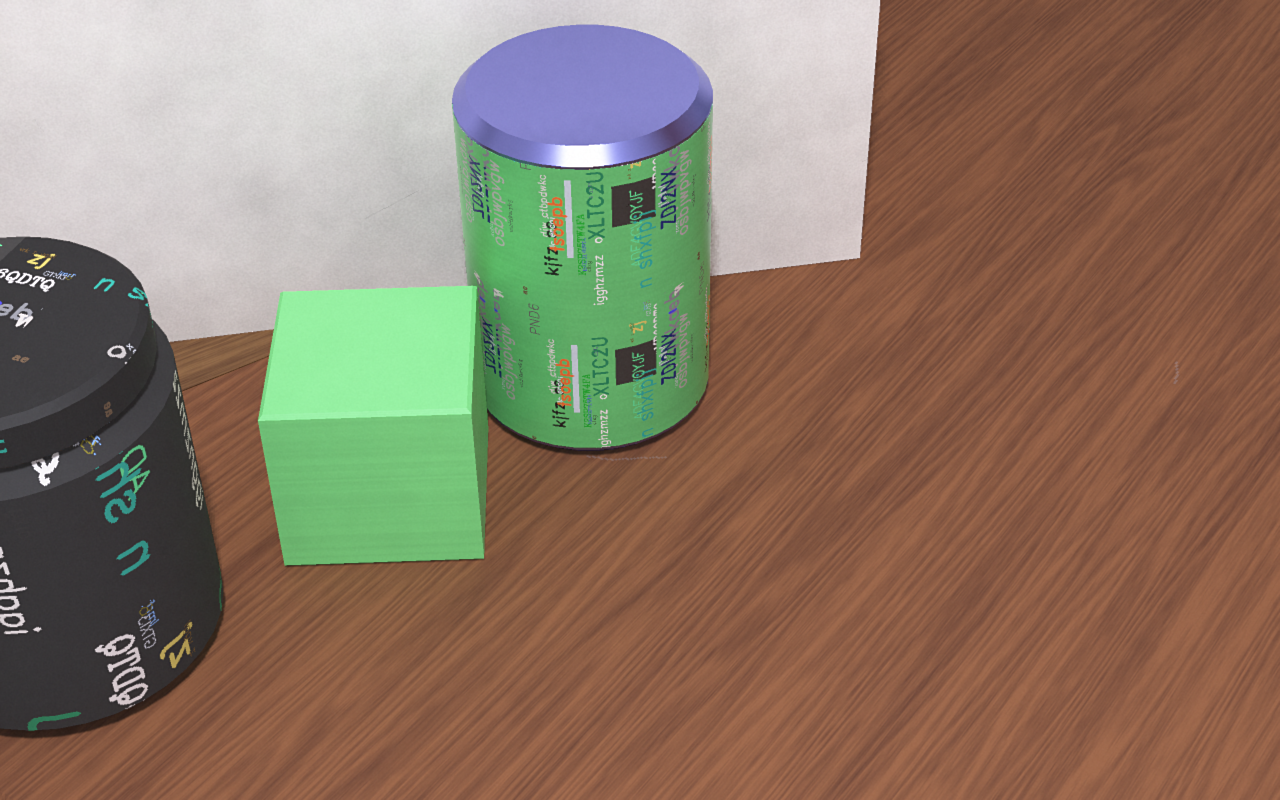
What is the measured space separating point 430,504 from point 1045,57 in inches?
14.09

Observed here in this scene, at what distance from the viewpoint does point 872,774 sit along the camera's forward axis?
0.488 m

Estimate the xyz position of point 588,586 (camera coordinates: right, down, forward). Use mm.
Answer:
(-15, 53, 540)

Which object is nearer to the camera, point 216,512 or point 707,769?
point 707,769

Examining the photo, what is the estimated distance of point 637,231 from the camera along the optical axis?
530mm

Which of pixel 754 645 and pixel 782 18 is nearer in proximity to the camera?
pixel 754 645

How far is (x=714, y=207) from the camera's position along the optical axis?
2.077ft

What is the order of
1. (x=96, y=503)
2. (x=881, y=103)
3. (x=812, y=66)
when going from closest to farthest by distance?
(x=96, y=503) → (x=812, y=66) → (x=881, y=103)

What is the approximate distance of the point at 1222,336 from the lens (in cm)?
62.4

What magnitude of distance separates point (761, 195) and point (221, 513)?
0.673 ft

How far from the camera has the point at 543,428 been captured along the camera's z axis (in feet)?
1.890

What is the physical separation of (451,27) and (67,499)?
198mm

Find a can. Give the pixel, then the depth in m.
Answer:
(588,231), 0.526 m

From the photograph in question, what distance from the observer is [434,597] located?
21.16 inches

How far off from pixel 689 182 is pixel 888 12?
28.9 cm

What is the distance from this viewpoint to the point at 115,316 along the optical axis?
464mm

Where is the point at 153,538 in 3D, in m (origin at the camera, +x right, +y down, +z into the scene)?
(-0.122, 0.035, 0.478)

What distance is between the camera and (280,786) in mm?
487
